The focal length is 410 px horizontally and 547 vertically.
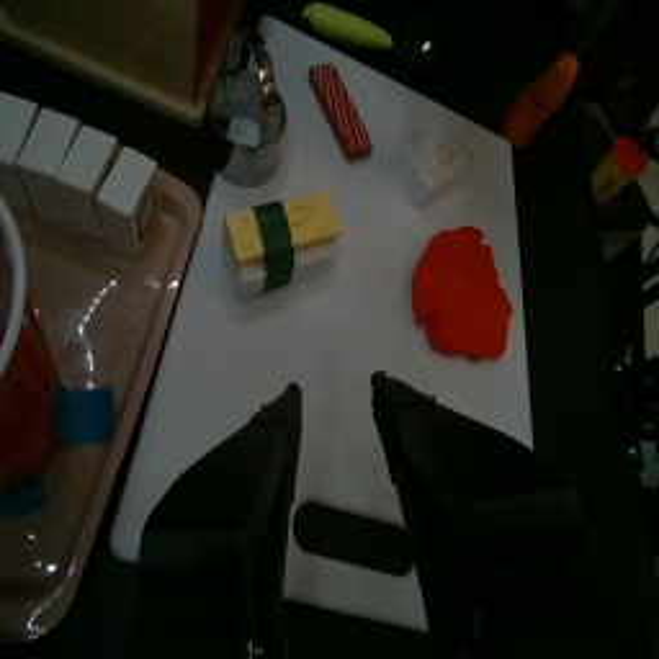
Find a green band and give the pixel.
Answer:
(284,240)

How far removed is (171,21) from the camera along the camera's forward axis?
0.842 feet

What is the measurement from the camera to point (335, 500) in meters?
0.244

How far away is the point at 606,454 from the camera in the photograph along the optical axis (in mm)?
321

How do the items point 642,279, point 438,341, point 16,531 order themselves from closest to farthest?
1. point 16,531
2. point 438,341
3. point 642,279

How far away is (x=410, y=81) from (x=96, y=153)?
0.934 ft

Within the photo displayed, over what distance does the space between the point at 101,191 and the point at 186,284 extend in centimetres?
6.1

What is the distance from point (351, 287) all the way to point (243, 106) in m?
0.133

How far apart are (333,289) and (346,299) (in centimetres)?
1.1

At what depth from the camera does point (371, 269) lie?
11.98 inches

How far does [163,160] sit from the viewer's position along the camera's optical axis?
0.934 ft

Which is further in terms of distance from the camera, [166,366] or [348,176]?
[348,176]

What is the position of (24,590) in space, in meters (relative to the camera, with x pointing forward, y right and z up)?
(0.183, -0.140, -0.089)

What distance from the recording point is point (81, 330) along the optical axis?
23.1 centimetres

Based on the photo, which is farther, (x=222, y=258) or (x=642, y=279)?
(x=642, y=279)

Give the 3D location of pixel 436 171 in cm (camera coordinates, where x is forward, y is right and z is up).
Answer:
(32.9, 8.7, 9.9)

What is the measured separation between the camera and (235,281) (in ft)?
0.834

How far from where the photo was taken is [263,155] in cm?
27.8

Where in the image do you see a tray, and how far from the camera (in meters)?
[140,310], 0.245 meters
